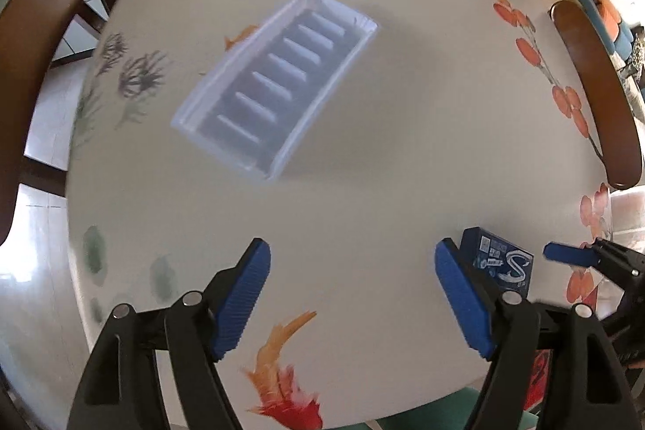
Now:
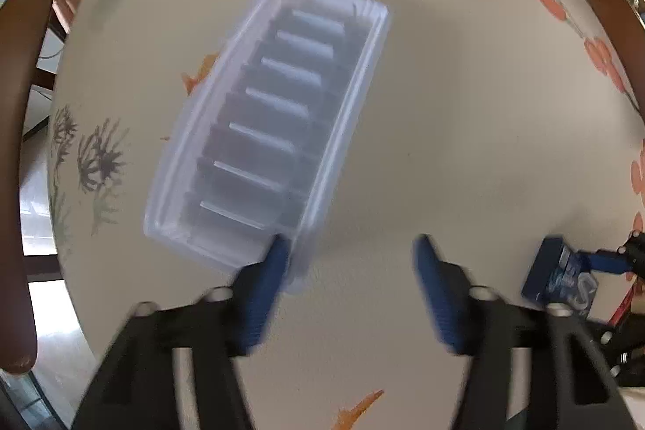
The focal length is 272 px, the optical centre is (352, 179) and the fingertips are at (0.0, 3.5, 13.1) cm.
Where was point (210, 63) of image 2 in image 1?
[247, 33]
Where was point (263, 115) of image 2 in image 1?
[276, 72]
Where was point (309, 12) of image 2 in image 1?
[323, 16]
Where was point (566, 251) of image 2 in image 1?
[485, 238]
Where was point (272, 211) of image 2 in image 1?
[266, 134]
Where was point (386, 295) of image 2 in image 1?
[332, 222]
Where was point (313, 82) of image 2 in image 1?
[314, 60]
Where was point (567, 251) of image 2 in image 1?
[487, 238]
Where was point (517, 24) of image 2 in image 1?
[487, 59]
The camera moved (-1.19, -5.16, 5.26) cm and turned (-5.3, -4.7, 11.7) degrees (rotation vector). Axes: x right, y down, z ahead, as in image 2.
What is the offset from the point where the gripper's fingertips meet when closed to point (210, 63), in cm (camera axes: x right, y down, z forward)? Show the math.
In image 1: (247, 33)
Lens distortion: too large to triangulate
Depth by eye ~ 14.2 cm
Right of the camera ~ -8.9 cm
Down from the camera ~ -7.3 cm
From the fingertips = (right, down, depth) - fingertips = (-8.9, -7.3, 14.2) - (0.0, 3.5, 13.1) = (-8.9, -10.8, 1.1) cm
Between the fingers? no
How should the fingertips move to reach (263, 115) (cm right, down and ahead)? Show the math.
In image 1: (276, 72)
Lens distortion: too large to triangulate
Depth by eye ~ 14.7 cm
Right of the camera ~ -5.1 cm
Down from the camera ~ -3.6 cm
From the fingertips = (right, down, depth) - fingertips = (-5.1, -3.6, 14.7) - (0.0, 3.5, 13.1) = (-5.1, -7.1, 1.6) cm
Between the fingers? no
